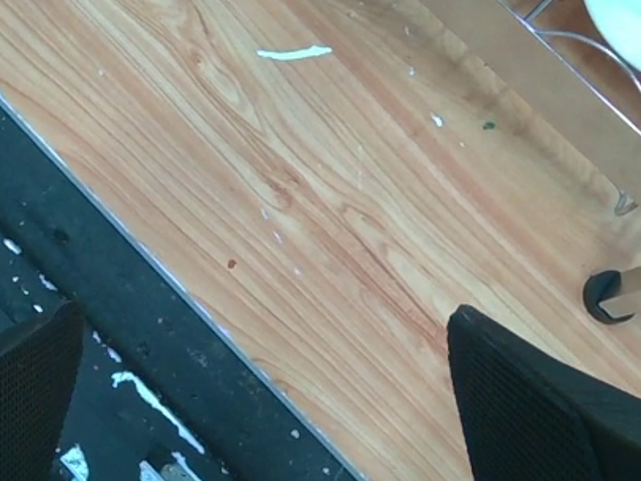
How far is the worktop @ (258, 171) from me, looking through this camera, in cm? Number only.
28.9

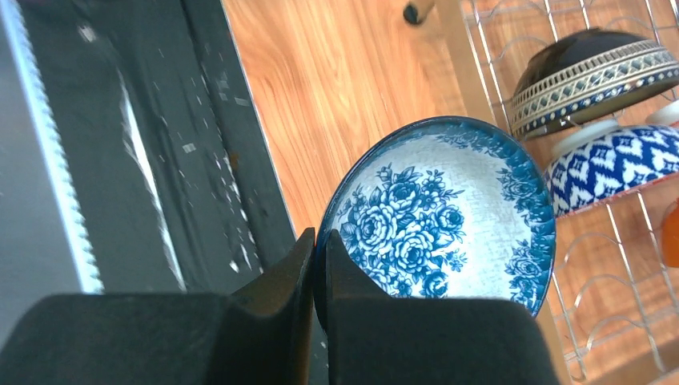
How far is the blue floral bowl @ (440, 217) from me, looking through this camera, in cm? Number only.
18.7

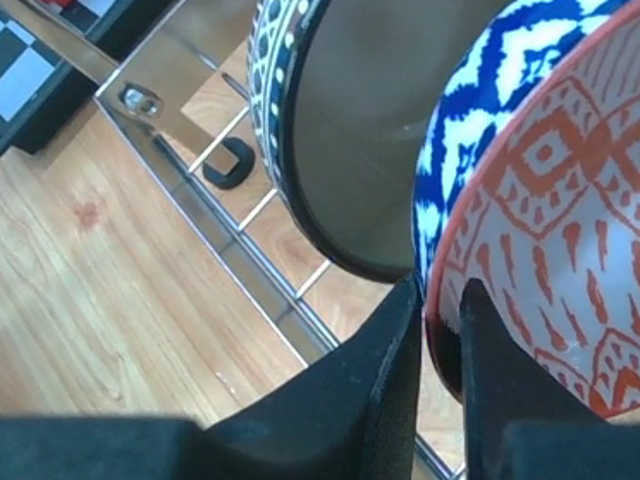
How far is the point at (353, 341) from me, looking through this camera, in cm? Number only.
10.9

